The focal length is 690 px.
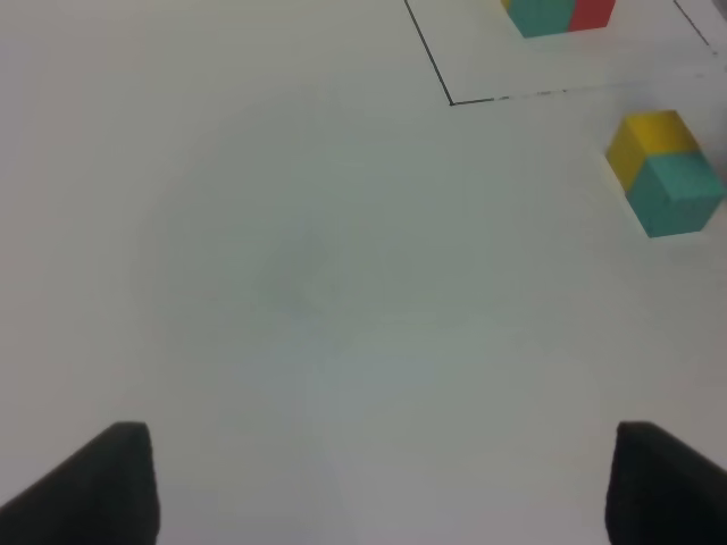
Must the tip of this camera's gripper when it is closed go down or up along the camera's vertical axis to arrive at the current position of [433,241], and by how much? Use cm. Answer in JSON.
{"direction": "up", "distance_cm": 5.4}

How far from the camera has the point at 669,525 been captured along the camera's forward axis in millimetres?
93

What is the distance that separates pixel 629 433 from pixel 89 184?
0.440 m

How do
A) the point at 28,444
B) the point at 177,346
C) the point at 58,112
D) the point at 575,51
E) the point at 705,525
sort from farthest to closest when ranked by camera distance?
the point at 575,51
the point at 58,112
the point at 177,346
the point at 28,444
the point at 705,525

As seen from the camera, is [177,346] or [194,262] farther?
[194,262]

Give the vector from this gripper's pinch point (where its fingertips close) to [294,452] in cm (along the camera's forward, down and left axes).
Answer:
(24.6, 6.4, 4.3)

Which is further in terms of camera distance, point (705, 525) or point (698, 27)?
point (698, 27)

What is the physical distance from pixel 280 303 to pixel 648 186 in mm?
253

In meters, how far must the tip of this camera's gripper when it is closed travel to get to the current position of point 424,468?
0.255

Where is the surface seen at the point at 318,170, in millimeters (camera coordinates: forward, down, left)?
(491, -76, 36)

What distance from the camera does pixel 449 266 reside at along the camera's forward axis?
447 mm

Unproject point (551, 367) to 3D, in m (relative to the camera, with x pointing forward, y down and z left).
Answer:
(0.407, 0.053, -0.107)

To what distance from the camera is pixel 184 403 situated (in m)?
0.383

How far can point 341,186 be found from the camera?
0.483 meters

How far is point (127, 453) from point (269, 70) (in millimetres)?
488

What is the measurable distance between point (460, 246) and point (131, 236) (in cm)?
21.5

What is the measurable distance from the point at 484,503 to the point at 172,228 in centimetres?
25.9

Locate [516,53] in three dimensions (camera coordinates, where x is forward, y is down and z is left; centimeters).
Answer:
(57.7, -18.6, -12.2)

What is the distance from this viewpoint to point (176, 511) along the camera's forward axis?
114 mm

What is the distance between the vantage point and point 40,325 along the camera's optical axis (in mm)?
408

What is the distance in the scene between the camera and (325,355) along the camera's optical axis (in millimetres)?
405

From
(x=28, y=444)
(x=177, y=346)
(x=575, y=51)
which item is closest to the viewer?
(x=28, y=444)

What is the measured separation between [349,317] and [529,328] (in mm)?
111

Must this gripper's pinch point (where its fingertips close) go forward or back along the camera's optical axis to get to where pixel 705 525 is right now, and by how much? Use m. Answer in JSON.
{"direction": "back", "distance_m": 0.036}

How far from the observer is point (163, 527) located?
108mm

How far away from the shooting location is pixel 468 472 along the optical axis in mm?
367

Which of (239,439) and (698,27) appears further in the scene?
(698,27)
